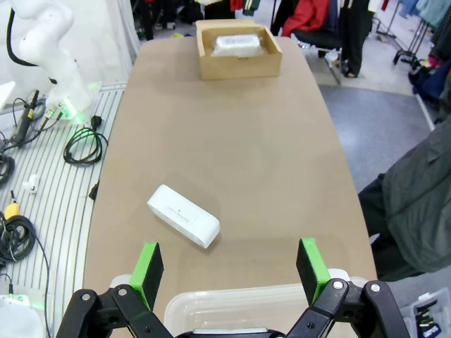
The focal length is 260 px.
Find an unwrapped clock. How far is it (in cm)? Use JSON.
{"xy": [184, 216], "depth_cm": 43.8}
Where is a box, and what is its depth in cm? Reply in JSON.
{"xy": [239, 63], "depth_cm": 70.4}
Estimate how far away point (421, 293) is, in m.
1.18
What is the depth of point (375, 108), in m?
2.10
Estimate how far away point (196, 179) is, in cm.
56.1
